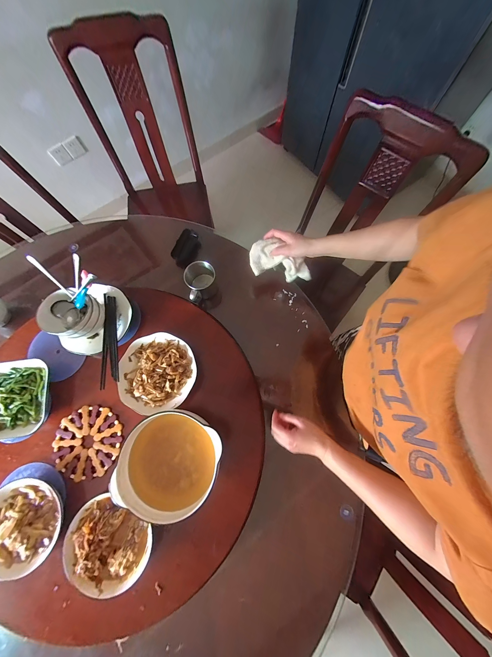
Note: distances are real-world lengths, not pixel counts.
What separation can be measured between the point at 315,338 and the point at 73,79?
1346 millimetres

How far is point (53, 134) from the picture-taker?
1222 millimetres

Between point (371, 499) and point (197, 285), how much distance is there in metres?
0.617

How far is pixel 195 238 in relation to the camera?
73.7 cm

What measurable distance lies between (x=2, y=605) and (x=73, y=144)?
1877 millimetres

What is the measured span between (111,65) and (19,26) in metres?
0.482

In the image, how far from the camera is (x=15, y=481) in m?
0.503

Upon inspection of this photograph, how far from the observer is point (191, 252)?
2.481 ft

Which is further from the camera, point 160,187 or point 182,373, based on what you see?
point 160,187

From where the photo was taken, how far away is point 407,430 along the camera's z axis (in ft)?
0.907

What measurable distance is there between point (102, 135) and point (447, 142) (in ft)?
4.386

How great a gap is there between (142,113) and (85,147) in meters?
0.618

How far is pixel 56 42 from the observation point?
74.5 centimetres

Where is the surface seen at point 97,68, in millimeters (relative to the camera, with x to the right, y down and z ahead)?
(-543, -947, 819)

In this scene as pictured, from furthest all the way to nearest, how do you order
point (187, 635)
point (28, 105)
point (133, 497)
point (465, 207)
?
point (28, 105) > point (187, 635) > point (133, 497) > point (465, 207)

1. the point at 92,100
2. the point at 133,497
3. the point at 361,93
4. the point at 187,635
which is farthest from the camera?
the point at 92,100

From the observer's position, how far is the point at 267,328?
0.998 meters

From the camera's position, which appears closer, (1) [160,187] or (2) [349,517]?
(2) [349,517]

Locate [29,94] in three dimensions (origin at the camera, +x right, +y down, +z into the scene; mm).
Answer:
(-1032, -1112, 1070)

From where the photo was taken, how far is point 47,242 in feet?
3.388

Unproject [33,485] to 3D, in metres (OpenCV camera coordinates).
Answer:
(-0.472, 0.348, 0.499)

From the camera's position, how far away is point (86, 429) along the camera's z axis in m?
0.543
